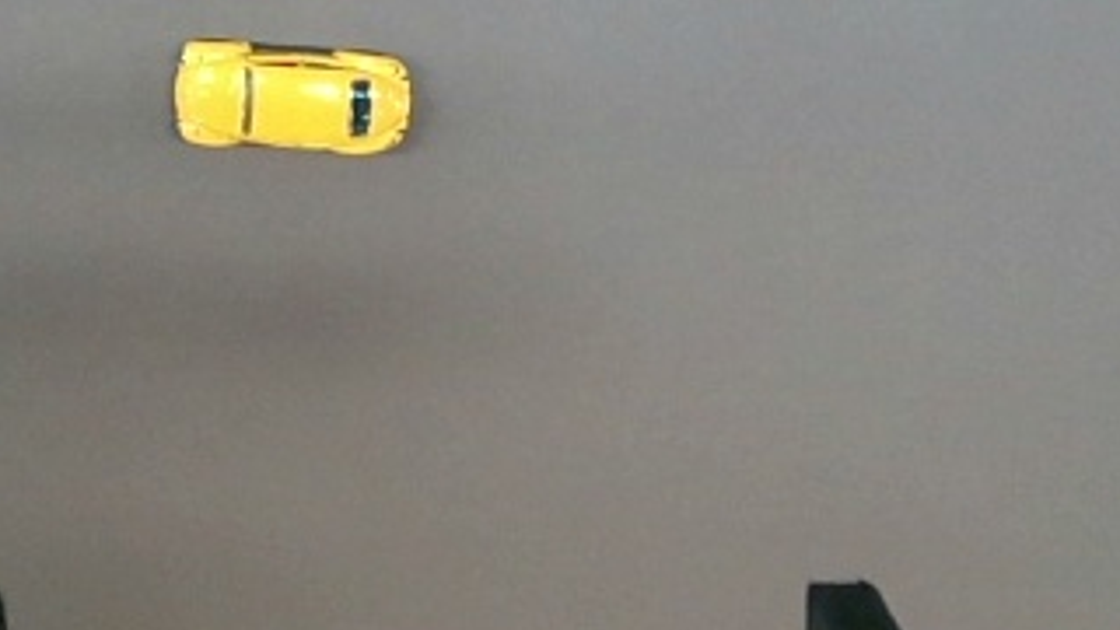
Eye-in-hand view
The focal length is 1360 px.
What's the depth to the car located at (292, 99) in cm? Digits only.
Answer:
58.3
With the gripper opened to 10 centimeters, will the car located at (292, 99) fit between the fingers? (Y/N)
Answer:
Y
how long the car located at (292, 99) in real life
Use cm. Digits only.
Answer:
10.4
